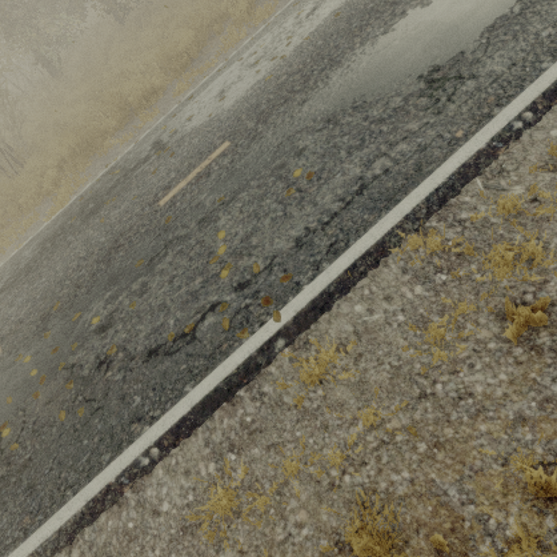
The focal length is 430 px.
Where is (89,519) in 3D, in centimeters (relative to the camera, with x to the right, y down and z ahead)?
(-187, 239, 388)

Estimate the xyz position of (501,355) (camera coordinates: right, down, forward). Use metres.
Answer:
(1.65, 0.59, 3.27)

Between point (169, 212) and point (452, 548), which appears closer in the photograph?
point (452, 548)

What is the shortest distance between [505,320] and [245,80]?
689 cm

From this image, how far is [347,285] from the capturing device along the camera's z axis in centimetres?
429

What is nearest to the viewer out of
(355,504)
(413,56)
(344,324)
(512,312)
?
(355,504)

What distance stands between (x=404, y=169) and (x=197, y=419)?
3401 millimetres

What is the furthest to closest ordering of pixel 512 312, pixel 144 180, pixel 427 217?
1. pixel 144 180
2. pixel 427 217
3. pixel 512 312

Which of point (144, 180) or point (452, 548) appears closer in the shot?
point (452, 548)

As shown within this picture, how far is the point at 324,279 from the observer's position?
438cm

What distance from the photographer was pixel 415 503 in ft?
9.38

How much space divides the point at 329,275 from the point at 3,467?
4.50 m

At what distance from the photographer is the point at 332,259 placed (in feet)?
14.8

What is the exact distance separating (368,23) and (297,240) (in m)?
4.46

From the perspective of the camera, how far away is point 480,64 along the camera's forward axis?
5.32m

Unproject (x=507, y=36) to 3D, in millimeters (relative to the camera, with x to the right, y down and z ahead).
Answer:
(2588, -2725, 5418)

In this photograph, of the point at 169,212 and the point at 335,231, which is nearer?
the point at 335,231

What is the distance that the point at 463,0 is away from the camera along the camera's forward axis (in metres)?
6.33

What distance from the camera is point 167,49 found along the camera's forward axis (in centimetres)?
1178

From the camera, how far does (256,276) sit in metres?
4.83

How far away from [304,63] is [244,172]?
8.48 feet

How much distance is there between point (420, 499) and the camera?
113 inches

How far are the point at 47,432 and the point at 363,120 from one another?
5.48 m
